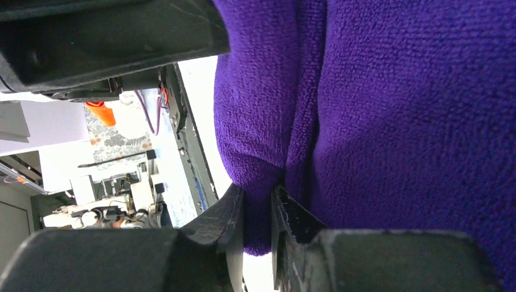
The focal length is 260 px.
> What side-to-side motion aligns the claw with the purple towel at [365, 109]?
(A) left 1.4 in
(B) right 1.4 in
(B) right 1.4 in
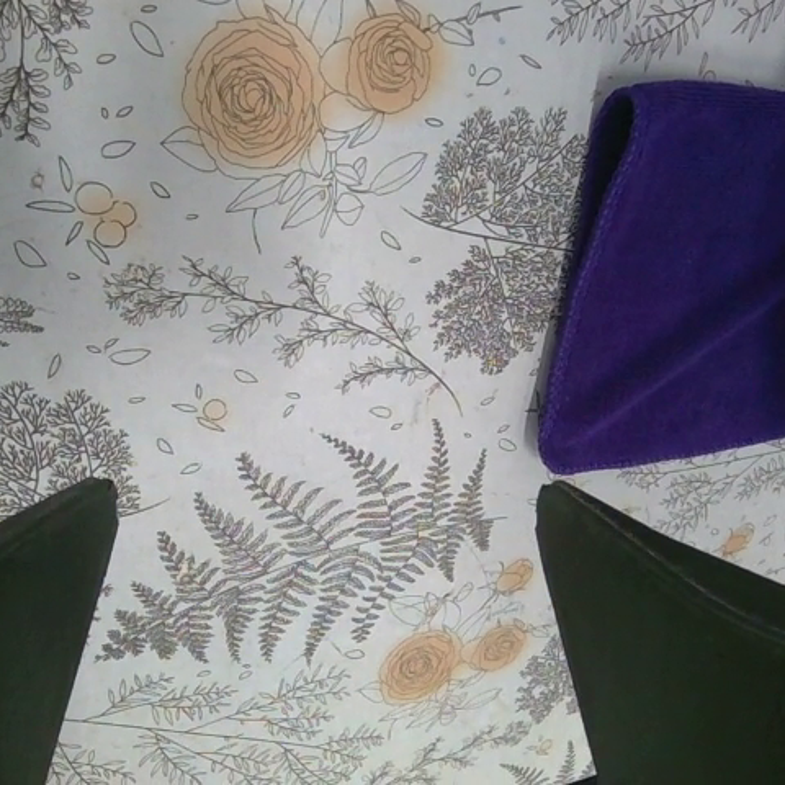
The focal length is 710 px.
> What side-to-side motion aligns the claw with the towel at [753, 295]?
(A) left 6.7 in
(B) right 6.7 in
(B) right 6.7 in
